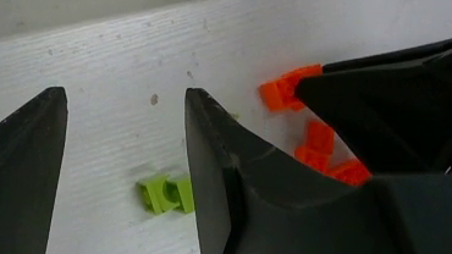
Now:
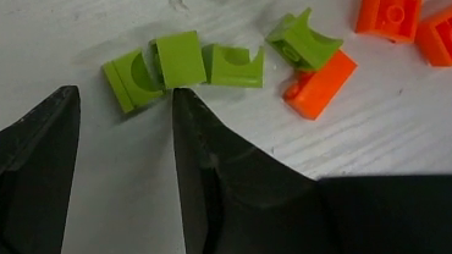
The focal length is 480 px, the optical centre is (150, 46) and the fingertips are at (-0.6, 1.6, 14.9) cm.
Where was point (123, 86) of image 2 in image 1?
[156, 198]
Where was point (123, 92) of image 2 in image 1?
[156, 202]
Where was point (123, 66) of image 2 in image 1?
[155, 184]
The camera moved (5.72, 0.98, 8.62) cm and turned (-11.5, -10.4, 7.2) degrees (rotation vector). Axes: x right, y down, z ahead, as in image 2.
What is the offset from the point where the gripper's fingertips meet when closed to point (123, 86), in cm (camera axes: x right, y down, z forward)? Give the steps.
Match in image 1: (156, 198)
Lens distortion: small
Without the rotation = (156, 198) rotated by (11.5, 10.4, -7.2) degrees = (255, 92)
Shift in x = 255 − 123 = 132 px
Pixels from centre = 255 − 150 = 105 px
Depth = (focal length × move right − pixels from centre × move ahead) ÷ shift = (480 × 5.72 − 105 × 8.62) ÷ 132 = (2745.6 − 905.1) ÷ 132 = 1840.5 ÷ 132 = 13.9 cm
Right of the camera = (x − centre x) × depth ÷ focal length = (123 − 150) × 13.9 ÷ 480 = -0.8 cm
Down from the camera = (y − centre y) × depth ÷ focal length = (86 − 46) × 13.9 ÷ 480 = 1.2 cm
From the fingertips = (right, down, depth) − fingertips = (-0.8, 1.2, 13.9) − (-0.6, 1.6, 14.9) = (-0.2, -0.4, -1.0) cm
Would the fingertips close on that exact spot? maybe
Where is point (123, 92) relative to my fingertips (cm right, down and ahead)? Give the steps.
Match in image 1: (156, 202)
Lens distortion: small
Without the rotation = (156, 202) rotated by (11.5, 10.4, -7.2) degrees = (256, 96)
Shift in x = 256 − 123 = 133 px
Pixels from centre = 256 − 150 = 106 px
Depth = (focal length × move right − pixels from centre × move ahead) ÷ shift = (480 × 5.72 − 106 × 8.62) ÷ 133 = (2745.6 − 913.72) ÷ 133 = 1831.88 ÷ 133 = 13.8 cm
Right of the camera = (x − centre x) × depth ÷ focal length = (123 − 150) × 13.8 ÷ 480 = -0.8 cm
Down from the camera = (y − centre y) × depth ÷ focal length = (92 − 46) × 13.8 ÷ 480 = 1.3 cm
From the fingertips = (right, down, depth) − fingertips = (-0.8, 1.3, 13.8) − (-0.6, 1.6, 14.9) = (-0.2, -0.3, -1.1) cm
Would the fingertips close on that exact spot? maybe
